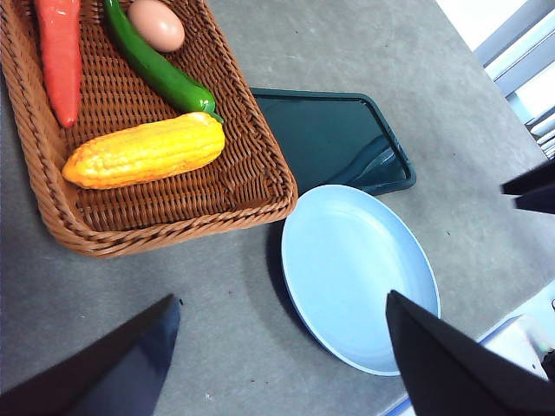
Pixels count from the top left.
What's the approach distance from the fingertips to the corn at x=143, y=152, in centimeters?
approx. 19 centimeters
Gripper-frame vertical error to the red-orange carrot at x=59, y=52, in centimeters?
up: 8 centimeters
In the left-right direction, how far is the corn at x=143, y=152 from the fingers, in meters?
left: 0.11 meters
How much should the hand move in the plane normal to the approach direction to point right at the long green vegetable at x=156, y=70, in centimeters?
left: 12 centimeters; up: 6 centimeters
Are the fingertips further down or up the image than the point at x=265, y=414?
up
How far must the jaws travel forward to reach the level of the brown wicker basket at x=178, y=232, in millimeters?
approx. 143 millimeters
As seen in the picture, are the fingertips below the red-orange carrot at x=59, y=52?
yes
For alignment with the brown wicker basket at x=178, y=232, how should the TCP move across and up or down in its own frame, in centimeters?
left: 7 centimeters; down: 4 centimeters
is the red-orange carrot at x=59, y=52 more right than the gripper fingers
no
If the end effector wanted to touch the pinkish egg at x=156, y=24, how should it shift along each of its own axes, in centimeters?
left: 13 centimeters; up: 10 centimeters; forward: 32 centimeters
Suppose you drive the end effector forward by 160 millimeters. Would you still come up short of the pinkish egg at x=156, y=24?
yes
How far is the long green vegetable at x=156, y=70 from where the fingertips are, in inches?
approx. 13 inches
